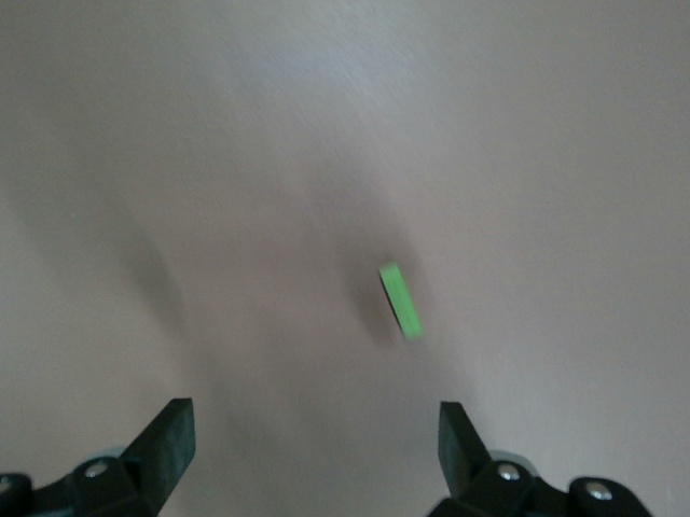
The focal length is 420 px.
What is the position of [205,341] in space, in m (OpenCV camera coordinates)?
(-0.066, 0.038, 0.192)

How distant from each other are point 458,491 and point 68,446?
7.43 inches

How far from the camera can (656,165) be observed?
176 mm

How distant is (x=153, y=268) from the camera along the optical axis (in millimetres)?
187

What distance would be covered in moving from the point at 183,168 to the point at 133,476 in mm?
120

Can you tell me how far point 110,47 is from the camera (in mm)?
173

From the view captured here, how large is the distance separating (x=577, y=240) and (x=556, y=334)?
1.70 inches

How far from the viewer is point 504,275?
18.5cm

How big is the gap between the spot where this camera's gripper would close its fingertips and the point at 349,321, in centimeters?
4.2

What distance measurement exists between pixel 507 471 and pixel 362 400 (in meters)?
0.098

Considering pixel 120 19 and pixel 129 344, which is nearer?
pixel 120 19

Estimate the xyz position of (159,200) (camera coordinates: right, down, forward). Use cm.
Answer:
(-8.3, -2.6, 18.2)

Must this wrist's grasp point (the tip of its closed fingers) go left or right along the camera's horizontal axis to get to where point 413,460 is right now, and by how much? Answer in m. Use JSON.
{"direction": "right", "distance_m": 0.042}

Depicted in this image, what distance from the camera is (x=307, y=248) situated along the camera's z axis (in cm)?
18.4

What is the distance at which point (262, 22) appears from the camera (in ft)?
0.558

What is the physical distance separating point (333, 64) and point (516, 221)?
0.337 ft

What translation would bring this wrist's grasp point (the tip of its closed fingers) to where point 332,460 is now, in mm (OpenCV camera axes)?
(4, 37, 36)

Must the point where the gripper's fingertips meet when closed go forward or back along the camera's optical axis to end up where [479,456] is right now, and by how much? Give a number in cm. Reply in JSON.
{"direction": "back", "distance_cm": 4.9}

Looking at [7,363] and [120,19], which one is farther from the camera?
[7,363]

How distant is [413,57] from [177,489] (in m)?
0.229

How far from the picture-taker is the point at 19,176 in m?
0.182

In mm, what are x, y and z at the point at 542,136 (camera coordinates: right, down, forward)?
(82, -52, 175)

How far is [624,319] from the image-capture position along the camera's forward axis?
0.612ft

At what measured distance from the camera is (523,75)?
0.172 metres
